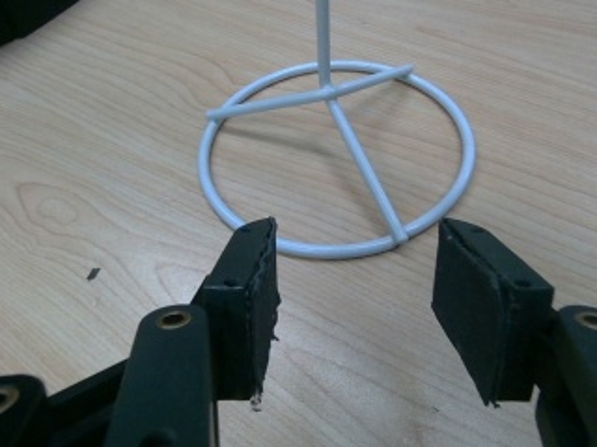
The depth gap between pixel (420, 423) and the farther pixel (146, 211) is 7 cm.
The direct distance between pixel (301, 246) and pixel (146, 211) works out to 8 cm.
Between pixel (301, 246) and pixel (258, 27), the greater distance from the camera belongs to pixel (258, 27).
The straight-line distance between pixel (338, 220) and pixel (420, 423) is 9 cm.
